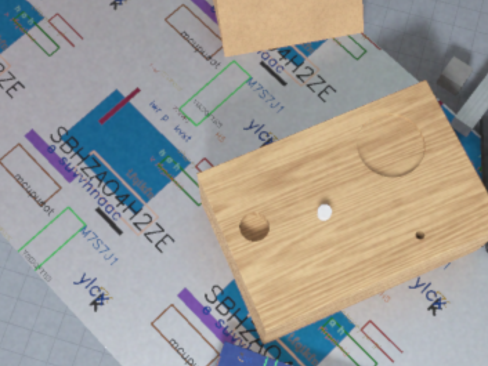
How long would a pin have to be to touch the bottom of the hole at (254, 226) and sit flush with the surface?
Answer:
about 0.4 inches
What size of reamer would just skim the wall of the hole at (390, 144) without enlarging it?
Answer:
about 1.8 inches
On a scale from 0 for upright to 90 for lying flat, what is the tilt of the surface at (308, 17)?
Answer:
about 38 degrees
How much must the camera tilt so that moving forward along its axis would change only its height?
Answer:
about 17 degrees
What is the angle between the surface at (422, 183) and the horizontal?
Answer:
about 0 degrees
